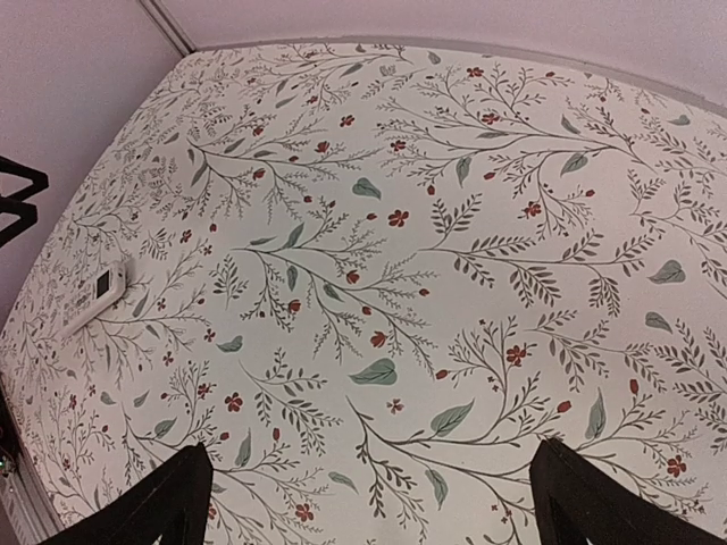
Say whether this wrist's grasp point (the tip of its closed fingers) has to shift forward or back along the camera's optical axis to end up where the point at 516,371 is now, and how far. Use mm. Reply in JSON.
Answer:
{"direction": "forward", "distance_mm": 141}

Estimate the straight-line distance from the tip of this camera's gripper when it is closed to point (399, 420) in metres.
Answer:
0.16

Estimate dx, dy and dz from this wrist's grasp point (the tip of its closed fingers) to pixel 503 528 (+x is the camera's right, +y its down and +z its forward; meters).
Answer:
(0.084, 0.107, 0.100)

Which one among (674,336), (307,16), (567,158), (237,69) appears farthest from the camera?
(237,69)

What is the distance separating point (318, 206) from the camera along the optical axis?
34.5 centimetres

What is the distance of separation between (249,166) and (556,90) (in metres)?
0.33

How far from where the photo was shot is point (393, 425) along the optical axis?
0.803ft

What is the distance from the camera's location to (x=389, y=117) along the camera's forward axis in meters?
0.37

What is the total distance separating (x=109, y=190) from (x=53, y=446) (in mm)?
388

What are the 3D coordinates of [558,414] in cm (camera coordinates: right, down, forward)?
(12.1, 9.1, 21.3)

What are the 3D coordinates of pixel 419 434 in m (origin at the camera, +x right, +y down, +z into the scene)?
(0.035, 0.107, 0.237)

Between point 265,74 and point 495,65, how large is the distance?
316 millimetres

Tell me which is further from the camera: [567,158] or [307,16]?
[307,16]

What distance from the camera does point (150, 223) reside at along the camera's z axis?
428 mm

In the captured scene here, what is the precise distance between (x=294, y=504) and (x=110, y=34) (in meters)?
0.82

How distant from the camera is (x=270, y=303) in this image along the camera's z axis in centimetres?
31.7

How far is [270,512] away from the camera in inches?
9.48

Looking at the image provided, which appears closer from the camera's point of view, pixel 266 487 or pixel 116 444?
pixel 266 487

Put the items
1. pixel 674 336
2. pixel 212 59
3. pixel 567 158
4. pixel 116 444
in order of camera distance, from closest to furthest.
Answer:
pixel 674 336 < pixel 567 158 < pixel 116 444 < pixel 212 59

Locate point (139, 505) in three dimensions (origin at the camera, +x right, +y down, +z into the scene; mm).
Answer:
(-48, 49, 62)

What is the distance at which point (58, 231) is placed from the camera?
0.54m

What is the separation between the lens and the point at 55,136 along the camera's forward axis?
0.53 meters

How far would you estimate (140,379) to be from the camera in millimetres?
331

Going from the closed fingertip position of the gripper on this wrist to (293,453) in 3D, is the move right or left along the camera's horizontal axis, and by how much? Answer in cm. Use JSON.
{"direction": "left", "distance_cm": 5.3}

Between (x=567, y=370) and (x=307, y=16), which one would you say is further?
(x=307, y=16)

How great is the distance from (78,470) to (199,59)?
689 mm

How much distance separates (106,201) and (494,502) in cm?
61.9
